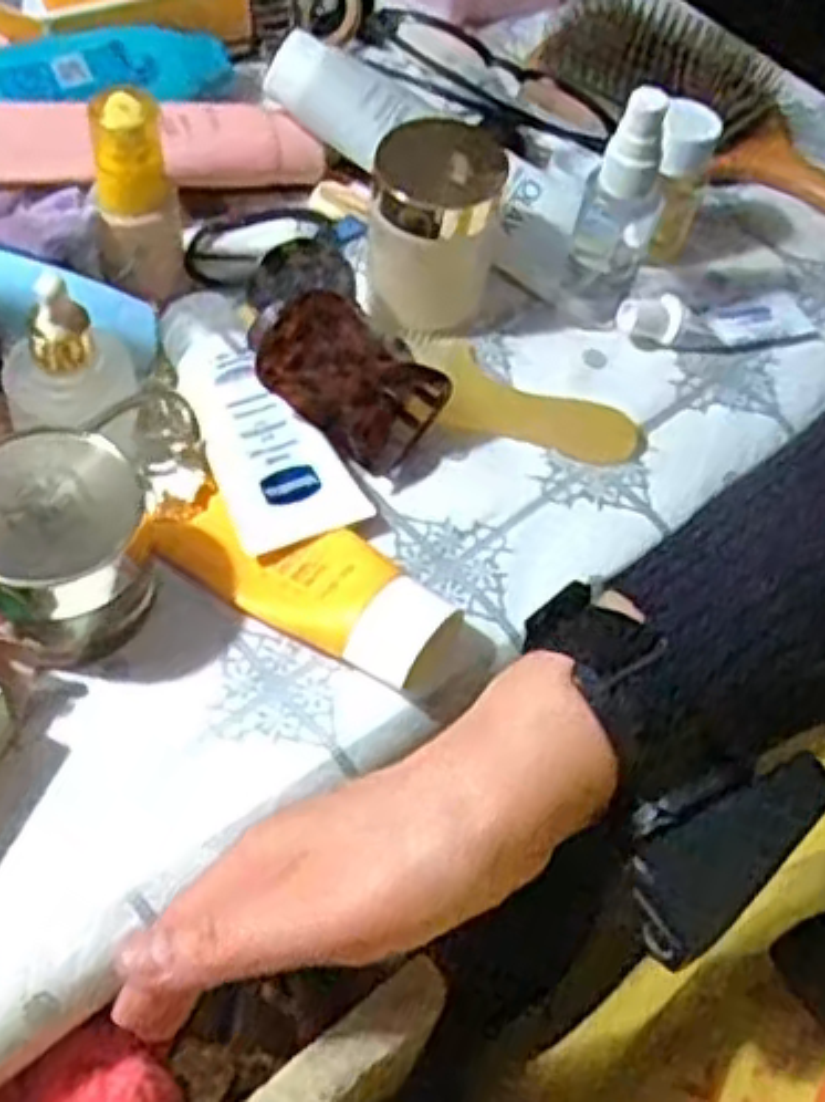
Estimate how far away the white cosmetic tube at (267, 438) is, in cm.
49.0
